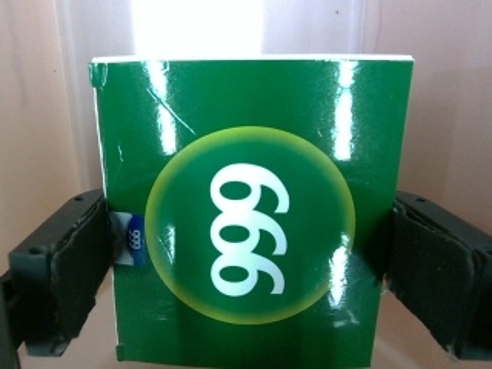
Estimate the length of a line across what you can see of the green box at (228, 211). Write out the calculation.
Real size ~ 7.0 cm
Endpoints: (114, 211), (389, 211)
Size in the image = 389 - 114 = 275 px
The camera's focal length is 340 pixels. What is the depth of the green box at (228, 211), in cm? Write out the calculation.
Depth = focal length * real size / size in the image = 340 * 7.0 / 275 = 8.7 cm
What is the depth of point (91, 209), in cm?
8.2
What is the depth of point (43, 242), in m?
0.067
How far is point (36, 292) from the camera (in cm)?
6.5
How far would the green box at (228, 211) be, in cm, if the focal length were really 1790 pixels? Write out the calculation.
Depth = focal length * real size / size in the image = 1790 * 7.0 / 275 = 45.6 cm
